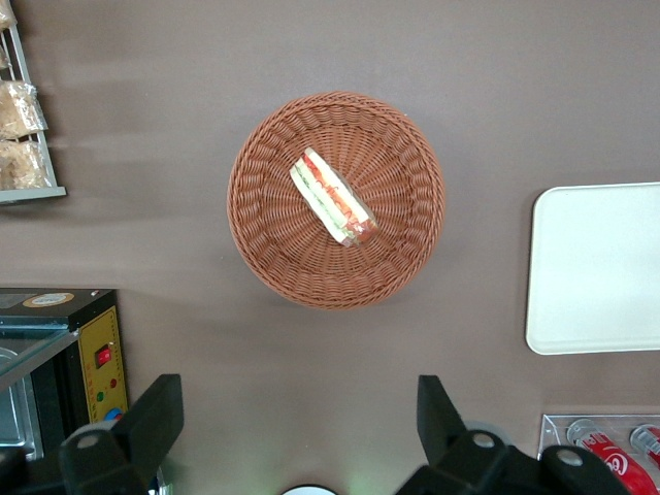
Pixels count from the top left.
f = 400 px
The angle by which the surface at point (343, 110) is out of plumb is 28°.
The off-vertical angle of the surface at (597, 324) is 90°.
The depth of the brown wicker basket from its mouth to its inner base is 0.04 m.
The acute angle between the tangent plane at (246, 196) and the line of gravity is 34°.
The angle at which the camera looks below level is 78°.
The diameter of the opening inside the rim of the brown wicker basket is 0.27 m.
